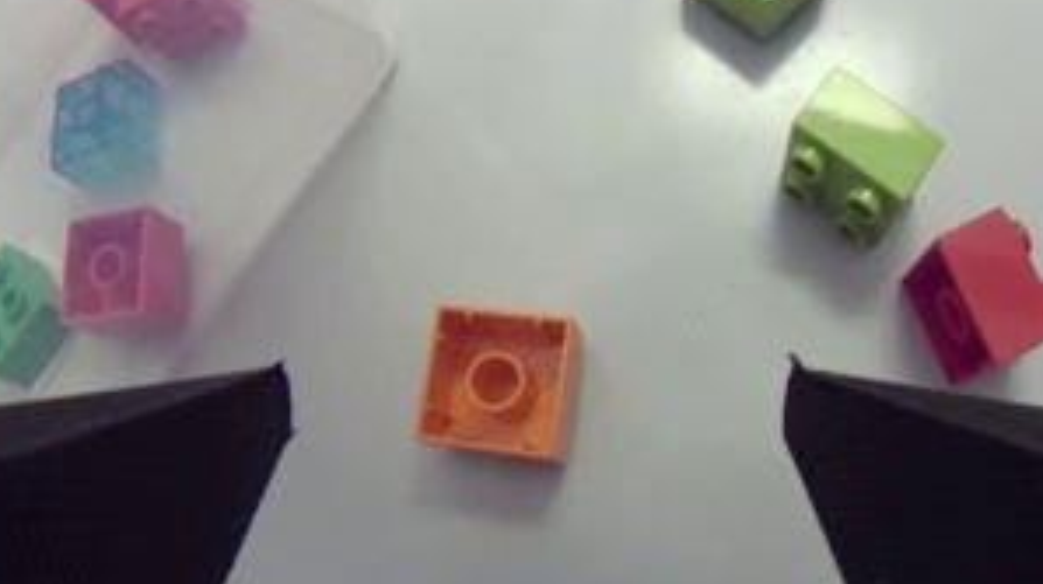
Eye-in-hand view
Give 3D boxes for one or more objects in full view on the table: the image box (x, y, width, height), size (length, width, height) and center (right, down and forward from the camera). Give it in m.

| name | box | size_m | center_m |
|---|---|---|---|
| green toy block | [780, 70, 165, 175] | [0.031, 0.025, 0.031] | [0.078, -0.027, 0.175] |
| orange toy block | [413, 304, 165, 158] | [0.033, 0.031, 0.023] | [-0.003, 0.022, 0.183] |

